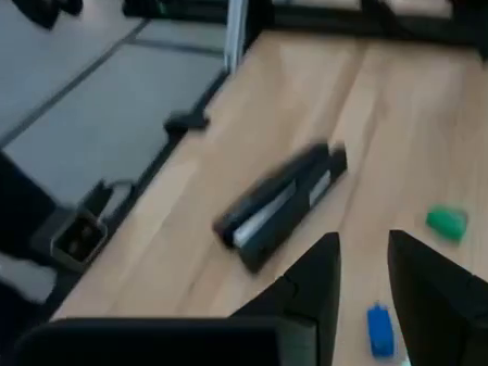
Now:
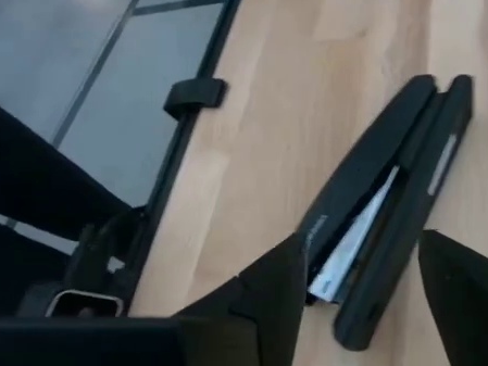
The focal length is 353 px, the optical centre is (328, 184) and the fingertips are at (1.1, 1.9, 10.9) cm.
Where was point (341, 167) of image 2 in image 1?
[264, 177]
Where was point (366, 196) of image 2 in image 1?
[274, 192]
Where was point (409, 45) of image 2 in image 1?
[329, 122]
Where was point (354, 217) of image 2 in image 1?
[265, 204]
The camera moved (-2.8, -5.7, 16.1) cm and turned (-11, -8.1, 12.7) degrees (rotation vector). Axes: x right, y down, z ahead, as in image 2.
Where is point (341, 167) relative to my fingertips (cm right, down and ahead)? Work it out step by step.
In image 1: (264, 177)
Lens distortion: small
With the camera's turn undone = (264, 177) rotated by (11, 8.1, -12.7) degrees = (306, 118)
Disparity in y = 118 - 167 = -49 px
Pixels from centre = 118 - 184 = -66 px
Depth = (focal length * move down - pixels from centre * move ahead) / disparity = (353 * (-5.7) - (-66) * 16.1) / (-49) = (-2012.1 - (-1062.6)) / (-49) = -949.5 / (-49) = 19.4 cm
Right of the camera = (x - centre x) * depth / focal length = (341 - 328) * 19.4 / 353 = 0.7 cm
Down from the camera = (y - centre y) * depth / focal length = (167 - 184) * 19.4 / 353 = -0.9 cm
From the fingertips = (right, down, depth) - fingertips = (0.7, -0.9, 19.4) - (1.1, 1.9, 10.9) = (-0.4, -2.8, 8.5) cm
If I closed now, would that point be between the fingertips? no
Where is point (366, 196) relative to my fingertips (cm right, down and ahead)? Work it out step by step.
In image 1: (274, 192)
Lens distortion: small
With the camera's turn undone = (274, 192) rotated by (11, 8.1, -12.7) degrees = (319, 131)
Disparity in y = 131 - 196 = -65 px
Pixels from centre = 131 - 184 = -53 px
Depth = (focal length * move down - pixels from centre * move ahead) / disparity = (353 * (-5.7) - (-53) * 16.1) / (-65) = (-2012.1 - (-853.3)) / (-65) = -1158.8 / (-65) = 17.8 cm
Right of the camera = (x - centre x) * depth / focal length = (366 - 328) * 17.8 / 353 = 1.9 cm
Down from the camera = (y - centre y) * depth / focal length = (196 - 184) * 17.8 / 353 = 0.6 cm
From the fingertips = (right, down, depth) - fingertips = (1.9, 0.6, 17.8) - (1.1, 1.9, 10.9) = (0.8, -1.3, 6.9) cm
If I closed now, would that point be between the fingertips? no
